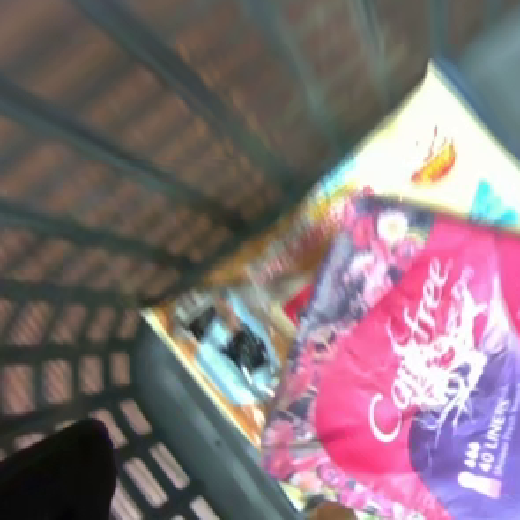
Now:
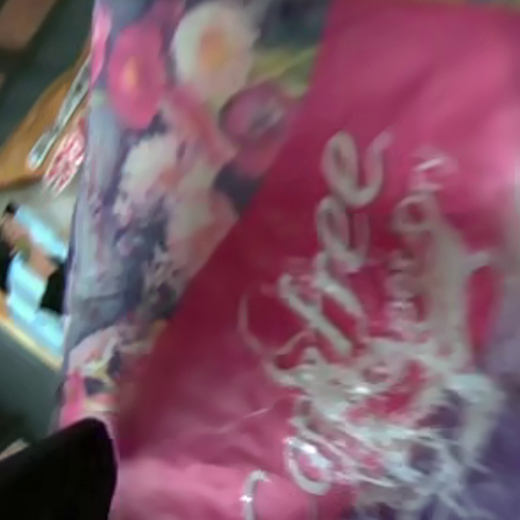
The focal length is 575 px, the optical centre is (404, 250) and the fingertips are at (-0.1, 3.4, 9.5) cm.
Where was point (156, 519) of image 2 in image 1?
[331, 414]
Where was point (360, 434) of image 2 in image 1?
[428, 375]
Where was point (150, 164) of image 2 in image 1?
[362, 262]
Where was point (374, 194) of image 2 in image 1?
[445, 281]
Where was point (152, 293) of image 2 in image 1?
[354, 310]
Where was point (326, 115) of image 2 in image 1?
[430, 253]
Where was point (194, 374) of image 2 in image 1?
[363, 347]
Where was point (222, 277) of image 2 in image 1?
[383, 307]
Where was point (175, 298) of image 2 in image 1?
[364, 313]
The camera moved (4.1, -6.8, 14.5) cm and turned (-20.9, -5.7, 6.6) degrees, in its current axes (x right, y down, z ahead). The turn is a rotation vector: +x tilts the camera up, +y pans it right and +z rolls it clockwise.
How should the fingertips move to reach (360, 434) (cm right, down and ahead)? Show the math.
Same point in image 1: (428, 375)
Lens distortion: small
Corrected for the turn = (428, 375) rotated by (20.9, 5.7, -6.6) degrees = (488, 156)
Parallax in y = 156 - 434 = -278 px
Pixels from centre = 156 - 250 = -94 px
Depth = (focal length × move down - pixels from centre × move ahead) / parallax = (575 × (-6.8) - (-94) × 14.5) / (-278) = (-3910 - (-1363)) / (-278) = -2547 / (-278) = 9.2 cm
Right of the camera = (x - centre x) × depth / focal length = (360 - 404) × 9.2 / 575 = -0.7 cm
Down from the camera = (y - centre y) × depth / focal length = (434 - 250) × 9.2 / 575 = 2.9 cm
Offset = (right, down, depth) - fingertips = (-0.7, 2.9, 9.2) - (-0.1, 3.4, 9.5) = (-0.6, -0.5, -0.3) cm
Between the fingers? yes
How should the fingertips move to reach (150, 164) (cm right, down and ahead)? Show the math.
Same point in image 1: (362, 262)
Lens distortion: small
Corrected for the turn = (362, 262) rotated by (20.9, 5.7, -6.6) degrees = (408, 46)
Parallax in x = 408 - 150 = 258 px
Pixels from centre = 408 - 404 = 4 px
Depth = (focal length × move right - pixels from centre × move ahead) / parallax = (575 × 4.1 - 4 × 14.5) / 258 = (2357.5 - 58) / 258 = 2299.5 / 258 = 8.9 cm
Right of the camera = (x - centre x) × depth / focal length = (150 - 404) × 8.9 / 575 = -3.9 cm
Down from the camera = (y - centre y) × depth / focal length = (164 - 250) × 8.9 / 575 = -1.3 cm
Offset = (right, down, depth) - fingertips = (-3.9, -1.3, 8.9) - (-0.1, 3.4, 9.5) = (-3.8, -4.7, -0.6) cm
Between the fingers? no
